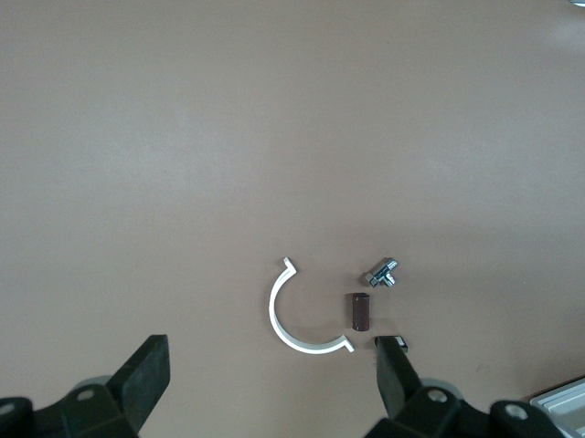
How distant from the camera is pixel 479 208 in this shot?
0.619m

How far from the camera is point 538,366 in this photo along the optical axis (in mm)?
651

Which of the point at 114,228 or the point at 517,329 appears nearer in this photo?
the point at 114,228

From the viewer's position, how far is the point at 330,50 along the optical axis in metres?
0.586

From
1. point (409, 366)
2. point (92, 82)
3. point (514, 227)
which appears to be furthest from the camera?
point (514, 227)

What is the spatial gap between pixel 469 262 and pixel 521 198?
0.144 meters

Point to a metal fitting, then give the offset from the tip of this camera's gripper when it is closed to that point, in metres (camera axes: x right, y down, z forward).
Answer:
[381,275], offset (0.158, 0.027, 0.441)

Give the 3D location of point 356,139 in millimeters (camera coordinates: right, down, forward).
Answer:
(103, -142, 601)

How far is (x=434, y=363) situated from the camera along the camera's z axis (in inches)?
25.33

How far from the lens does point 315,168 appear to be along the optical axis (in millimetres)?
603

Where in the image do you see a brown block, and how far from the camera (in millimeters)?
(361,311), 606 millimeters

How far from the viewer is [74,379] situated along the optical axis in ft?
2.055

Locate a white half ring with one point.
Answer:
(284, 335)

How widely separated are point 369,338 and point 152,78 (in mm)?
583

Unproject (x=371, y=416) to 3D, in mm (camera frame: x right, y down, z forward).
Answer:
(141, 358, 650)

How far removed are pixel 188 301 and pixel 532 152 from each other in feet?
2.146

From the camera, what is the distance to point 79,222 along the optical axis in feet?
1.969

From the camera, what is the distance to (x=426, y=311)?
0.633 meters

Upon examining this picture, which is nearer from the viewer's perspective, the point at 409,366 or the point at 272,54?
the point at 409,366

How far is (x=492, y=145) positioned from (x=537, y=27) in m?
0.207
